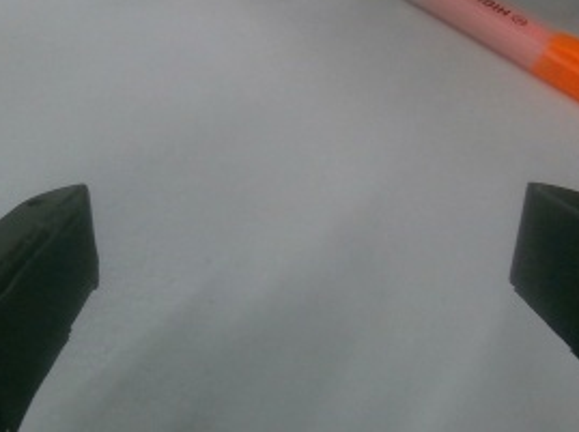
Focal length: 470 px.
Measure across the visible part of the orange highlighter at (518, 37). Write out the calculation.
Actual size ~ 2.1 cm
Opposite edges: (508, 56), (531, 18)
Apparent size = sqrt((531 - 508)**2 + (56 - 18)**2) = 44 px
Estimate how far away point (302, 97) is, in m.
0.194
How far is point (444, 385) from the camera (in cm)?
12.6
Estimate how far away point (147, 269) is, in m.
0.142
